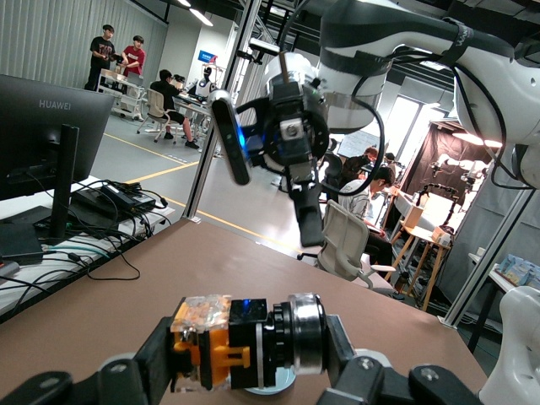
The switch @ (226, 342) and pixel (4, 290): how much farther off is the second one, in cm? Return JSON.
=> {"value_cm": 55.9}
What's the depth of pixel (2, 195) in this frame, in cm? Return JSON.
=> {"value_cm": 81.9}
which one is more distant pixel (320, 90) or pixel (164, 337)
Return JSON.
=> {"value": "pixel (320, 90)"}
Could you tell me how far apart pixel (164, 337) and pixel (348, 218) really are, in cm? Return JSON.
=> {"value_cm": 199.6}
